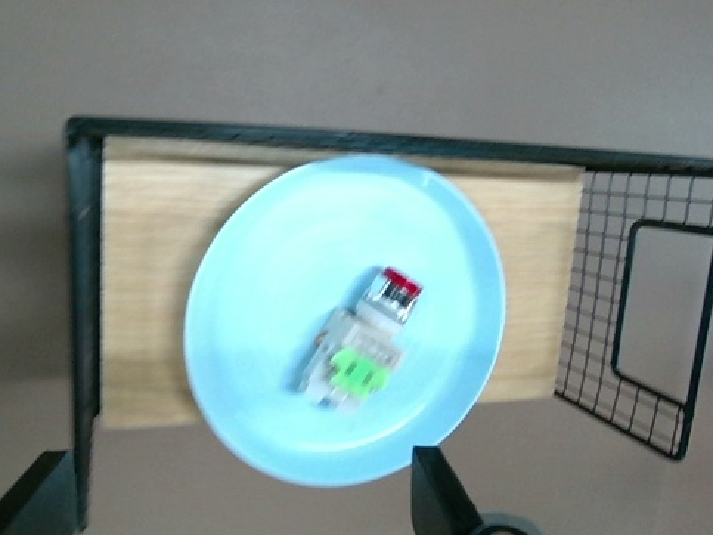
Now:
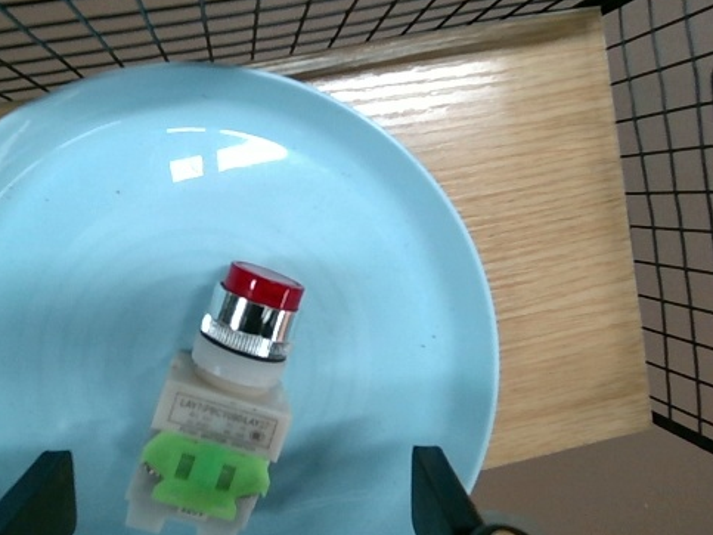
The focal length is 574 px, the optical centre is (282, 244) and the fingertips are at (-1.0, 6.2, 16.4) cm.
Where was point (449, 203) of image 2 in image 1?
[497, 256]
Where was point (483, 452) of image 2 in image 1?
[479, 391]
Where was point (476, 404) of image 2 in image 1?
[480, 365]
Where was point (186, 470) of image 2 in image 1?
[350, 371]
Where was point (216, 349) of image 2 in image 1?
[377, 311]
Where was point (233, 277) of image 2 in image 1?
[391, 275]
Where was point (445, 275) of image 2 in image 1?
[480, 293]
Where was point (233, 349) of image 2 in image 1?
[384, 312]
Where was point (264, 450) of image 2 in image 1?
[389, 368]
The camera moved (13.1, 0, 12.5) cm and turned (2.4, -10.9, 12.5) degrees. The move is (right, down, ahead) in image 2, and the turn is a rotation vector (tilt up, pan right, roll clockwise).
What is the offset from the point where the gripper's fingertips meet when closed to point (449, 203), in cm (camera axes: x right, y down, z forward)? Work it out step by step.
In image 1: (497, 256)
Lens distortion: small
Corrected for the turn = (497, 256) rotated by (-2.4, 10.9, -12.5) degrees = (632, 218)
Shift in x = 632 − 449 = 183 px
Pixels from centre = 632 − 282 = 350 px
Depth = (focal length × move right − pixels from centre × move ahead) / shift = (574 × 13.1 − 350 × 12.5) / 183 = (7519.4 − 4375) / 183 = 3144.4 / 183 = 17.2 cm
Right of the camera = (x − centre x) × depth / focal length = (449 − 282) × 17.2 / 574 = 5.0 cm
Down from the camera = (y − centre y) × depth / focal length = (203 − 244) × 17.2 / 574 = -1.2 cm
Offset = (right, down, depth) − fingertips = (5.0, -1.2, 17.2) − (-1.0, 6.2, 16.4) = (6.0, -7.4, 0.8) cm
Between the fingers? no
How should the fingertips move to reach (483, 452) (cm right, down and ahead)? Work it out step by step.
In image 1: (479, 391)
Lens distortion: small
Corrected for the turn = (479, 391) rotated by (-2.4, 10.9, -12.5) degrees = (648, 368)
Shift in x = 648 − 483 = 165 px
Pixels from centre = 648 − 282 = 366 px
Depth = (focal length × move right − pixels from centre × move ahead) / shift = (574 × 13.1 − 366 × 12.5) / 165 = (7519.4 − 4575) / 165 = 2944.4 / 165 = 17.8 cm
Right of the camera = (x − centre x) × depth / focal length = (483 − 282) × 17.8 / 574 = 6.2 cm
Down from the camera = (y − centre y) × depth / focal length = (452 − 244) × 17.8 / 574 = 6.5 cm
Offset = (right, down, depth) − fingertips = (6.2, 6.5, 17.8) − (-1.0, 6.2, 16.4) = (7.2, 0.3, 1.4) cm
Between the fingers? no
